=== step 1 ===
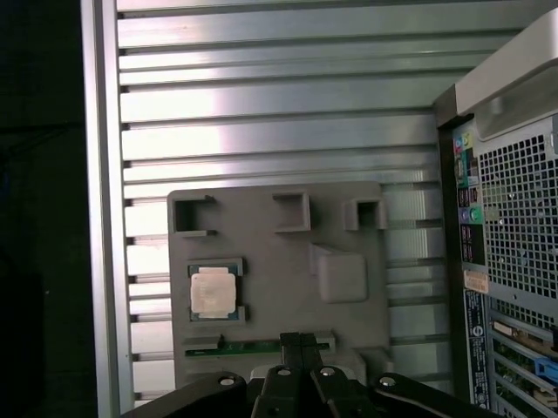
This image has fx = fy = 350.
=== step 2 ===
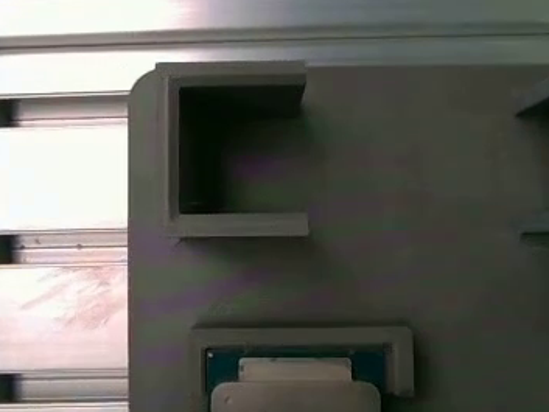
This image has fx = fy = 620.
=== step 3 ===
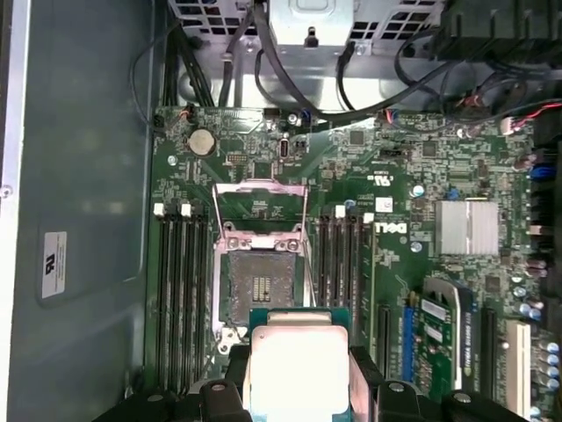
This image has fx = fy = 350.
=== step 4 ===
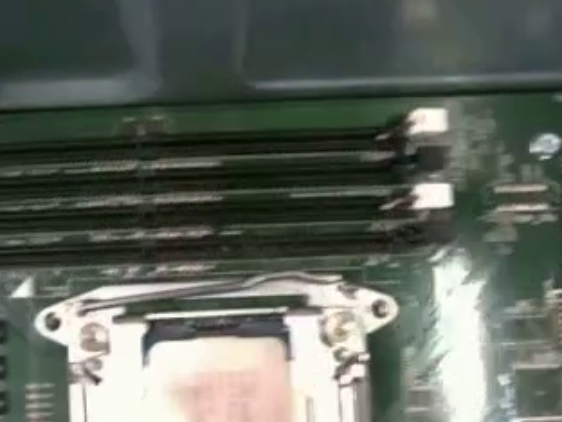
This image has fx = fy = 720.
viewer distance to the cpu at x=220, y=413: 0.191 meters
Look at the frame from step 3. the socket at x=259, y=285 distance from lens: 0.271 meters
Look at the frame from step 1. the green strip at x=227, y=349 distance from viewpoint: 0.332 meters
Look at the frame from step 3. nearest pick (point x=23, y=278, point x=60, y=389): point x=23, y=278
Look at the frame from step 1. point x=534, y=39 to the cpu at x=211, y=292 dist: 0.314 meters
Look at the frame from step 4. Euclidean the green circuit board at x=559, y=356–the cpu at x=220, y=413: 0.100 meters
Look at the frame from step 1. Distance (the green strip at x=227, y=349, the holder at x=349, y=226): 0.166 meters
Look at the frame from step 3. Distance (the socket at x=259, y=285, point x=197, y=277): 0.049 meters
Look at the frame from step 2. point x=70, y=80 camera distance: 0.180 meters
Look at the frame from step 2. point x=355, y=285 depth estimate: 0.172 meters
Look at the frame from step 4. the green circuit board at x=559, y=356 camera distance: 0.213 meters
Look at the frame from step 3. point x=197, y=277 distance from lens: 0.272 meters
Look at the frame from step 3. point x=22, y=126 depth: 0.127 meters
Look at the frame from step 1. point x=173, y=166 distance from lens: 0.360 meters
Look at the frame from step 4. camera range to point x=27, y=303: 0.199 meters
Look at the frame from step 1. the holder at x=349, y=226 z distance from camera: 0.331 meters
